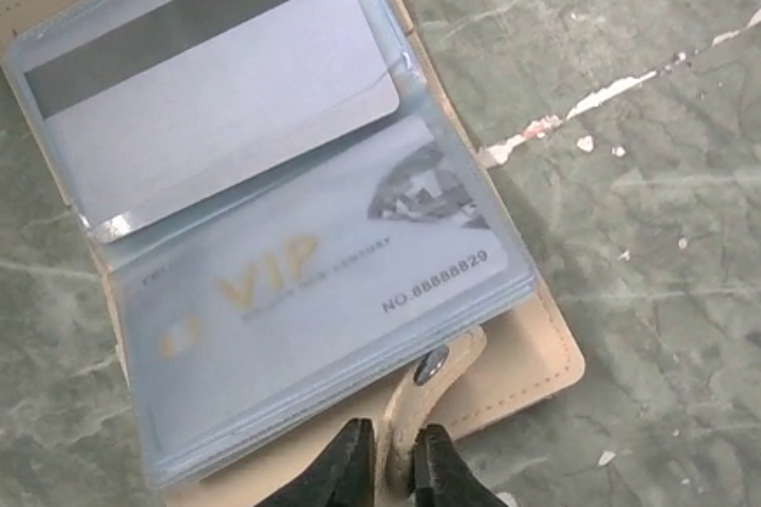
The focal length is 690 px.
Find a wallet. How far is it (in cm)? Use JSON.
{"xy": [501, 368], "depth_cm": 17.2}
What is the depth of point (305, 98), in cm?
17.0
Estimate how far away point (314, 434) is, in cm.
17.0
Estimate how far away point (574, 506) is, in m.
0.18
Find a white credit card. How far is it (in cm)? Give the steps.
Position in the image: (310, 275)
Edges: (130, 372), (467, 195)
Size in the image = sqrt((467 - 130)**2 + (372 - 195)**2) = 381 px
Physical size ~ 9.0 cm
Depth = focal length * physical size / size in the image = 690 * 9.0 / 381 = 16.3 cm
